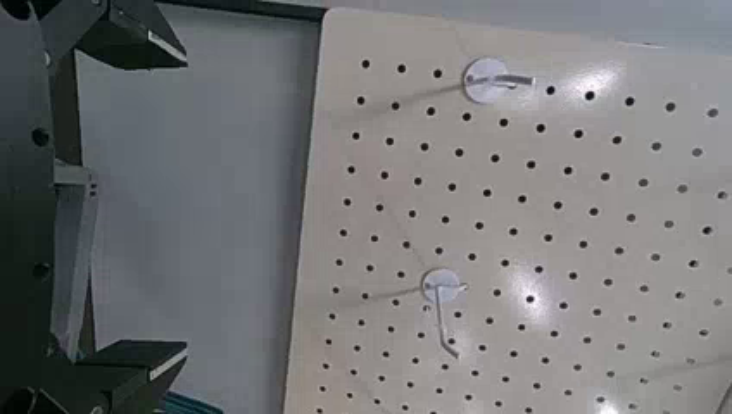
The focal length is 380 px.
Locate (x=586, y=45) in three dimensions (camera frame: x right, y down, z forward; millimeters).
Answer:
(160, -122, 273)

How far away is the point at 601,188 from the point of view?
0.974 ft

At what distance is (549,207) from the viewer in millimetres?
306

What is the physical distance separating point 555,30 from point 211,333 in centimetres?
45.3

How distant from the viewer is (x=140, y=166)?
38.8 cm

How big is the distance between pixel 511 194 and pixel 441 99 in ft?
0.318

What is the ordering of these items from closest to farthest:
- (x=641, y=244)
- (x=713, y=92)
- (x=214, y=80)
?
(x=713, y=92)
(x=641, y=244)
(x=214, y=80)

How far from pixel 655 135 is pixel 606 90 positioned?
0.167 feet

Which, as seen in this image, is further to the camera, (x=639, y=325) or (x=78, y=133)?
(x=78, y=133)

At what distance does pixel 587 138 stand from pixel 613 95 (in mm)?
35

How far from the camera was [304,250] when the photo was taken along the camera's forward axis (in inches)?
13.80

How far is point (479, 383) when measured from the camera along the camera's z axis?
14.12 inches

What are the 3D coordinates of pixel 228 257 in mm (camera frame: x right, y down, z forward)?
(-149, 50, 399)

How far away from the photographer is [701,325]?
0.314m

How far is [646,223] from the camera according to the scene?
299 mm

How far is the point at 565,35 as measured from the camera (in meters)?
0.274

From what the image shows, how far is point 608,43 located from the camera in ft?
0.890

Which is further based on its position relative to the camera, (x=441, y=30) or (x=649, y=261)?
(x=649, y=261)

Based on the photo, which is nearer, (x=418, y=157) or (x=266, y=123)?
(x=418, y=157)

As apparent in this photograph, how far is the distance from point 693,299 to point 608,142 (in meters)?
0.154

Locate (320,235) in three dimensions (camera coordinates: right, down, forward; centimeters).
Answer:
(-4.4, 2.2, 34.4)

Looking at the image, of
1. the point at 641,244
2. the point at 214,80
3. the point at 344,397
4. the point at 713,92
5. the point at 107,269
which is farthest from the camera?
the point at 107,269

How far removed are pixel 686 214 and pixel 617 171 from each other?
0.065 metres
